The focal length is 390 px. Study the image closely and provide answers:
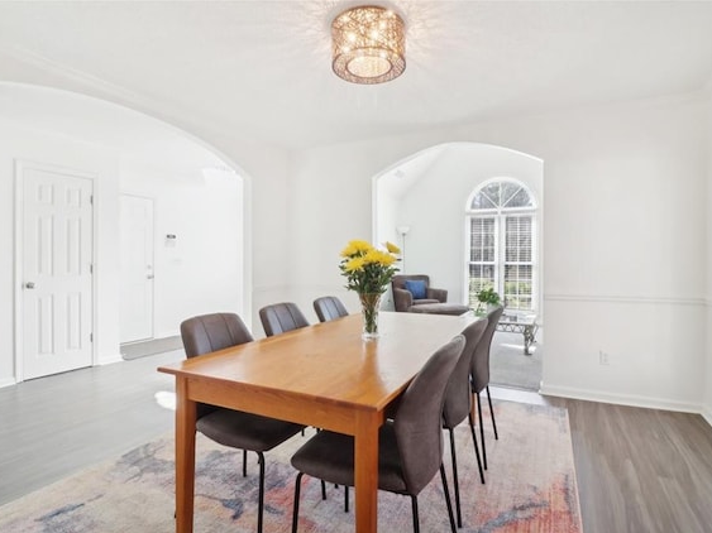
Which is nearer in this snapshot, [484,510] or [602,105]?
[484,510]

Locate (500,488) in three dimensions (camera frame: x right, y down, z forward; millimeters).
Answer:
(758, 1164, 2018)

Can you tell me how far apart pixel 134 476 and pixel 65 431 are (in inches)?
40.9

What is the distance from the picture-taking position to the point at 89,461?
2357 mm

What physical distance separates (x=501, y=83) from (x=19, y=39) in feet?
10.0

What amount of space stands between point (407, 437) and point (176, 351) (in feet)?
15.2

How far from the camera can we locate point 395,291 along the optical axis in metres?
5.98

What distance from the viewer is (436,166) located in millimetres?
7433

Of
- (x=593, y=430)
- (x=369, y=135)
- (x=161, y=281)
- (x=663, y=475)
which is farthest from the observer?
(x=161, y=281)

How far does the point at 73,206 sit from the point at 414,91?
3869 mm

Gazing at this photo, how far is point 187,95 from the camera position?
3.12 metres

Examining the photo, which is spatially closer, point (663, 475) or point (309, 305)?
point (663, 475)

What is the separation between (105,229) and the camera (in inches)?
183

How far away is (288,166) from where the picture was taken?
15.9ft

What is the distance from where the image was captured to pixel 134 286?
5654mm

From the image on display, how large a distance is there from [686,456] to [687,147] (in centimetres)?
228

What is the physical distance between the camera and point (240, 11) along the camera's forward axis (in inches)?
80.1

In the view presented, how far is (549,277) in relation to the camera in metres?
3.46

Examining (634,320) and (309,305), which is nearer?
(634,320)

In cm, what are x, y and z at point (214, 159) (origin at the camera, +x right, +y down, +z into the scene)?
(-184, -140, 515)

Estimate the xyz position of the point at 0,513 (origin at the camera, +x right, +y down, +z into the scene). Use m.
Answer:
(-1.66, 1.16, 1.87)

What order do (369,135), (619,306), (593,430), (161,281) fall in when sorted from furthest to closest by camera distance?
(161,281) > (369,135) > (619,306) > (593,430)

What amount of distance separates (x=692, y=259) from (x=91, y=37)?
4413 millimetres
